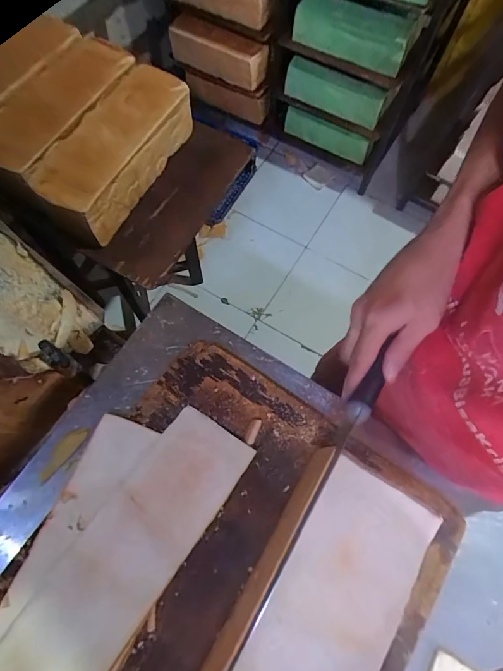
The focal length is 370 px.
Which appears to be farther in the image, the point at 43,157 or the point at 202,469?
the point at 43,157

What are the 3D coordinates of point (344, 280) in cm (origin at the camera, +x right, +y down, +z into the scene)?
(38.5, -22.9, 154.7)

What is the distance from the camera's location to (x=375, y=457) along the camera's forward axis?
508 millimetres

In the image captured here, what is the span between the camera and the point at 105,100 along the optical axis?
79.5 cm

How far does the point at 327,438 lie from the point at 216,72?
63.53 inches

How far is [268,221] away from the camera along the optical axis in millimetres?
1726

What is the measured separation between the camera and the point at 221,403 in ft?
1.710

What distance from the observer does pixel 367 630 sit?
0.337 meters

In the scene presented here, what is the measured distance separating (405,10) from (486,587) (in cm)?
155.6

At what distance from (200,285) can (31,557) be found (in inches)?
47.33

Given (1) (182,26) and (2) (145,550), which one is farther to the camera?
(1) (182,26)

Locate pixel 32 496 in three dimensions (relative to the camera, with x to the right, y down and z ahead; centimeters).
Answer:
(-28.7, 21.1, 49.0)

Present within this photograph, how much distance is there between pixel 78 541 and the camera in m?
0.457

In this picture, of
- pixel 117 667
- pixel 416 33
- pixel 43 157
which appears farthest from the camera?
pixel 416 33

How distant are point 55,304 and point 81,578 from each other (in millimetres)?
401

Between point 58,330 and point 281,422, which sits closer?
point 281,422

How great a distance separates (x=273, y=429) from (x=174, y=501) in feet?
0.514

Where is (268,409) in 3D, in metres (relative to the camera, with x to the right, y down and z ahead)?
(0.023, 0.103, 0.522)

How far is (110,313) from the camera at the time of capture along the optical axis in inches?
55.81

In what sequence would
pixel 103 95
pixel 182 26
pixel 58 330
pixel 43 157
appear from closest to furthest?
pixel 58 330 → pixel 43 157 → pixel 103 95 → pixel 182 26

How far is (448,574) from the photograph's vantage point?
18.15 inches

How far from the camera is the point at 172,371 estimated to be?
537 mm

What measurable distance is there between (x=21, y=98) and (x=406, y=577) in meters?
1.020
